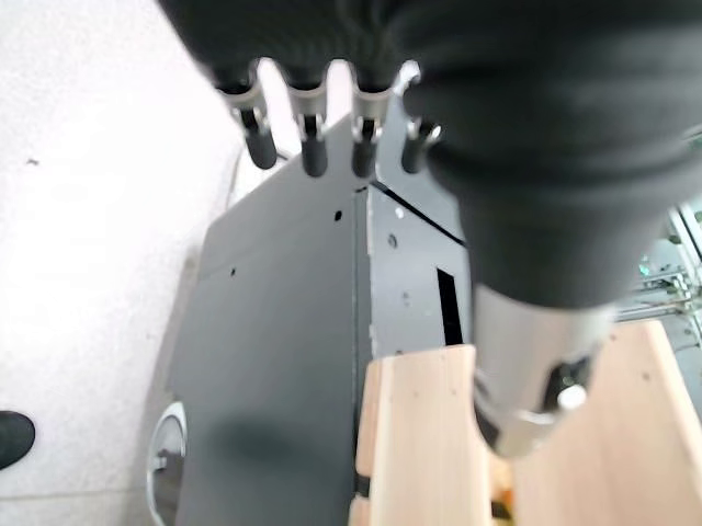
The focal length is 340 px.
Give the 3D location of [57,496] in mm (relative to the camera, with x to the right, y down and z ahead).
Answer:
(-382, 274, 436)

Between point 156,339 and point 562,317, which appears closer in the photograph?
point 562,317

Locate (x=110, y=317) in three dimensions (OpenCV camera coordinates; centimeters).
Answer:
(-39.2, 5.6, 54.9)

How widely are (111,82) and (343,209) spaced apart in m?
0.684

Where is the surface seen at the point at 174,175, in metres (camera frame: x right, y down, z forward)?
(-0.381, -0.222, 0.722)

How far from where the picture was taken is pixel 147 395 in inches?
21.67

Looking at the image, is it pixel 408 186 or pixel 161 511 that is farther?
pixel 161 511

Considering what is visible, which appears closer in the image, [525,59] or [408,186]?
[525,59]

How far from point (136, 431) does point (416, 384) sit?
20.51 inches

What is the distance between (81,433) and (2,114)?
1.655ft

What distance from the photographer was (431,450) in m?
0.168

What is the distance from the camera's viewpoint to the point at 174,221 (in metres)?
0.688

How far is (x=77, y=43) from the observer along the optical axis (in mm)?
659

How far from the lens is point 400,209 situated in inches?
13.35

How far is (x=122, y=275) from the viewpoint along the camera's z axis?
584 mm

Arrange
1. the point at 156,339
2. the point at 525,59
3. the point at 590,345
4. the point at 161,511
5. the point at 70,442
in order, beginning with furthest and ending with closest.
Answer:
the point at 156,339
the point at 70,442
the point at 161,511
the point at 590,345
the point at 525,59

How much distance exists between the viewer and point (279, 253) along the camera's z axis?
1.276 feet

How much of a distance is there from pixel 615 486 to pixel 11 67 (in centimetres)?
90.3

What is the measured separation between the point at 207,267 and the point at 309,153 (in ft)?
1.472

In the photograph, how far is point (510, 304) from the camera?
66 mm

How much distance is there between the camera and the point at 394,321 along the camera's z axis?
26.8 centimetres

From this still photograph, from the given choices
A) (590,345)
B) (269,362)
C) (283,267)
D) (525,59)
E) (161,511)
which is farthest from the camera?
(161,511)

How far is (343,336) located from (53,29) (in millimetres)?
846
